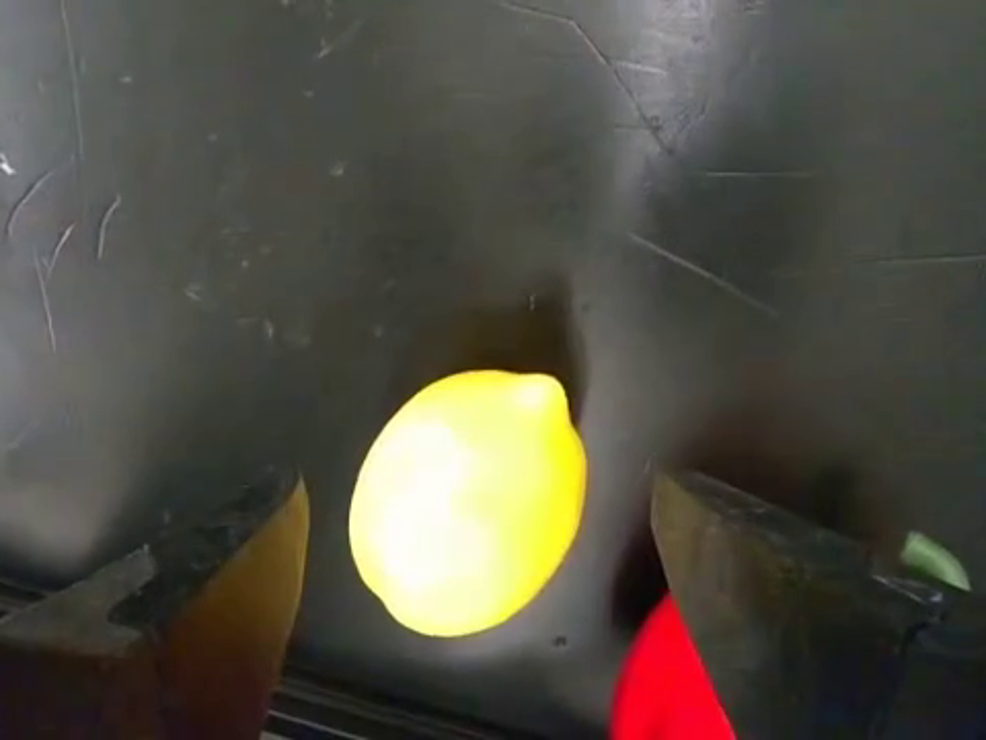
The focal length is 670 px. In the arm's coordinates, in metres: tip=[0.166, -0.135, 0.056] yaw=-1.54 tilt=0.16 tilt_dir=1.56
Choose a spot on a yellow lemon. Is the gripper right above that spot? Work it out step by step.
Yellow lemon: at (467, 500)
Spot straight below the gripper: (496, 415)
Gap right in the picture ≈ -0.005 m
Gap up in the picture ≈ -0.017 m
Picture right, in the arm's axes = (cos(yaw), sin(yaw)) = (cos(-1.54), sin(-1.54)) = (0.031, -1.000)
Picture up, in the arm's axes = (-sin(yaw), cos(yaw)) = (1.000, 0.031)
Move = gap right * picture right + gap up * picture up = -0.005 * (0.031, -1.000) + (-0.017) * (1.000, 0.031) = (-0.017, 0.004) m
Target = tip + move = (0.166, -0.135) + (-0.017, 0.004) = (0.149, -0.131) m
Length of the move = sqrt((-0.017)^2 + 0.004^2) = 0.017 m
Lined up (within 0.02 m)? 0.017 < 0.02, so yes
